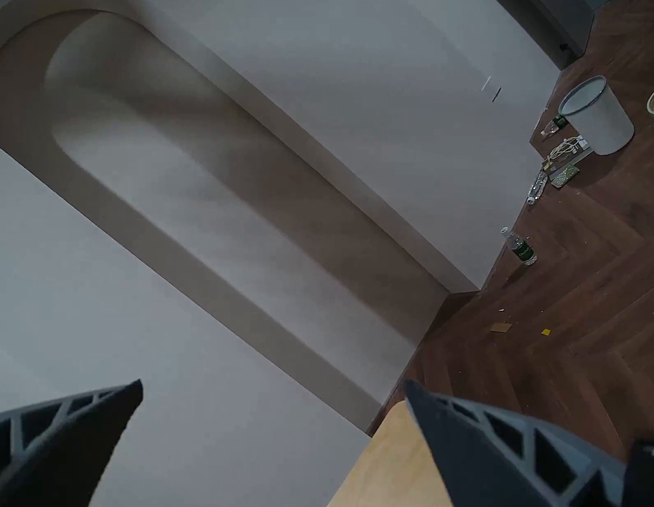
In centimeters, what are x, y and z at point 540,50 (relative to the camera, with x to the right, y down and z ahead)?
(143.8, -135.3, 262.8)

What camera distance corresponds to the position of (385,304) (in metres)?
1.813

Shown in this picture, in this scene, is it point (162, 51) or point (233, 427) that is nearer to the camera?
point (233, 427)

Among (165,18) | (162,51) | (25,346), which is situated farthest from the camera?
(162,51)

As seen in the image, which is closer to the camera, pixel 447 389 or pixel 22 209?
pixel 22 209

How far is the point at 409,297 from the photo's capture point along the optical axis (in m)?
1.867

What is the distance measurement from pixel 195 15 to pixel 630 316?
1.790 metres

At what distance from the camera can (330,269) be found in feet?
5.683

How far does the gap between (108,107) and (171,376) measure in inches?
42.27

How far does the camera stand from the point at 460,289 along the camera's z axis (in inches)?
73.87

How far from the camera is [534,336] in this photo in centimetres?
136.0

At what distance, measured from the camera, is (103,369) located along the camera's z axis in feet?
3.747

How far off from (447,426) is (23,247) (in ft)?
4.611

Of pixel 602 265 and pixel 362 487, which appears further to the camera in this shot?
pixel 602 265

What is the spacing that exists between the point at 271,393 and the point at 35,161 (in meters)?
1.225

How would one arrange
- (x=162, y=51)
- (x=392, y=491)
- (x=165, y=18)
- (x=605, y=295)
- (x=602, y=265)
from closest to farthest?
1. (x=392, y=491)
2. (x=605, y=295)
3. (x=602, y=265)
4. (x=165, y=18)
5. (x=162, y=51)

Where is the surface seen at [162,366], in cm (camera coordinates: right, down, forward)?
(-52.7, 36.4, 121.7)

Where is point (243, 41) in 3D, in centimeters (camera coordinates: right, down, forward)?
(-31.1, -84.0, 153.3)

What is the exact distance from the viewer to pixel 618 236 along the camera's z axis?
4.434 feet

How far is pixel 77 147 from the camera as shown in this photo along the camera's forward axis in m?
1.392

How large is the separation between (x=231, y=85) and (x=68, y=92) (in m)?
0.646

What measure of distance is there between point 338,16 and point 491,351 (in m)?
1.516

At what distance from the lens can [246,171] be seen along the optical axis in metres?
1.651
